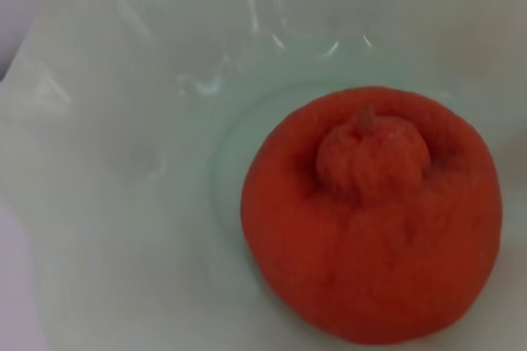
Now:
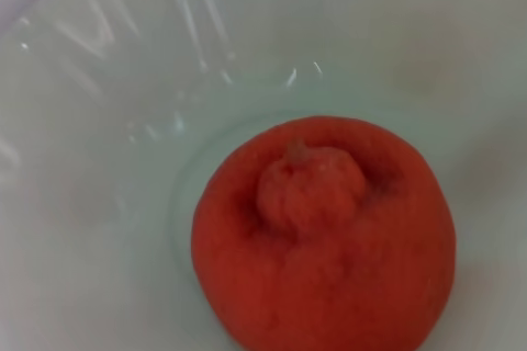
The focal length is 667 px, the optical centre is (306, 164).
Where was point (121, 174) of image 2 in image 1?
[166, 127]
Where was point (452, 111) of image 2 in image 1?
[500, 97]
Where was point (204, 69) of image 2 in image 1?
[255, 31]
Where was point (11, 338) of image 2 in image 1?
[60, 274]
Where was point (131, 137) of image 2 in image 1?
[178, 91]
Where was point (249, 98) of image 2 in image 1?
[296, 64]
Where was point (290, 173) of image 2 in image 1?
[358, 139]
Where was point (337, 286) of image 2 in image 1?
[398, 252]
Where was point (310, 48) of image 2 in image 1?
[360, 22]
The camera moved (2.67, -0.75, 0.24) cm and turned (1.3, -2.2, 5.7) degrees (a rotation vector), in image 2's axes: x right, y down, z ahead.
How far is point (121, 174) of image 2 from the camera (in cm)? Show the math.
Same point in image 1: (166, 127)
Lens distortion: small
With the camera's turn undone = (166, 127) rotated by (-1.3, 2.2, -5.7) degrees = (190, 155)
Shift in x = 190 − 121 = 69 px
Pixels from centre = 190 − 306 = -116 px
Depth = (focal length × move right − pixels from centre × move ahead) ÷ shift = (667 × 2.67 − (-116) × 0.24) ÷ 69 = (1780.89 − (-27.84)) ÷ 69 = 1808.73 ÷ 69 = 26.2 cm
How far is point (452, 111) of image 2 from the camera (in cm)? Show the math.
Same point in image 1: (500, 97)
Lens distortion: small
With the camera's turn undone = (500, 97) rotated by (-1.3, 2.2, -5.7) degrees = (521, 91)
Shift in x = 521 − 452 = 69 px
Pixels from centre = 521 − 306 = 215 px
Depth = (focal length × move right − pixels from centre × move ahead) ÷ shift = (667 × 2.67 − 215 × 0.24) ÷ 69 = (1780.89 − 51.6) ÷ 69 = 1729.29 ÷ 69 = 25.1 cm
